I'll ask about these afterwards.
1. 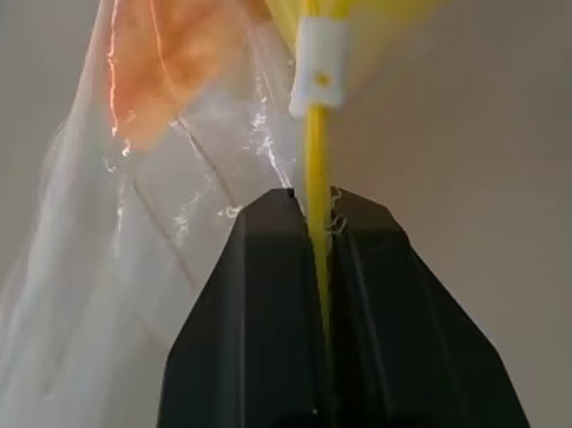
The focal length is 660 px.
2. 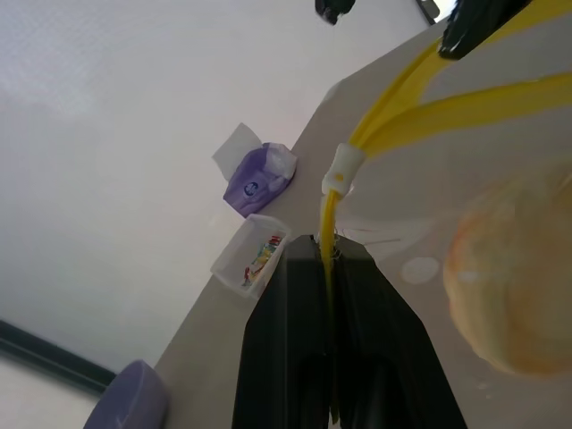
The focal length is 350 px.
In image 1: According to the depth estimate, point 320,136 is 9.0 cm from the camera.
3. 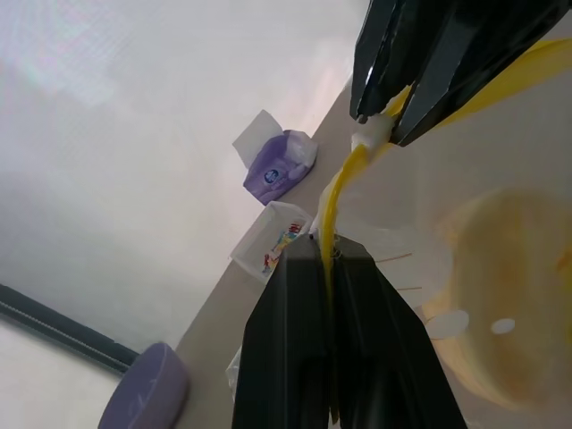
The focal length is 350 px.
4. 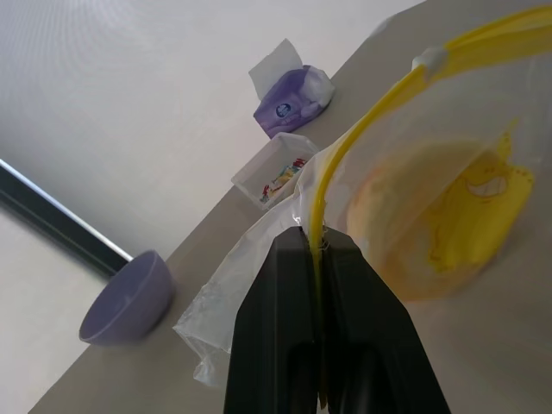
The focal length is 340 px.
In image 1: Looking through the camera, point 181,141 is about 14.6 cm away.
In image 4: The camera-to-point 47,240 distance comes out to 71.0 cm.
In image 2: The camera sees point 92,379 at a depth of 71.6 cm.
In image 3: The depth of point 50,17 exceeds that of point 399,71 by 57.6 cm.
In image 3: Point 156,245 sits 81.1 cm from the camera.
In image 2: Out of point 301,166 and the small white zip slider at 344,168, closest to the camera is the small white zip slider at 344,168.
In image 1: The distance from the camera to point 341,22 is 9.9 cm.
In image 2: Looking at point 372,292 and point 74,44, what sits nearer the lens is point 372,292.
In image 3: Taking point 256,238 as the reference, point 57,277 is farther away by 21.7 cm.
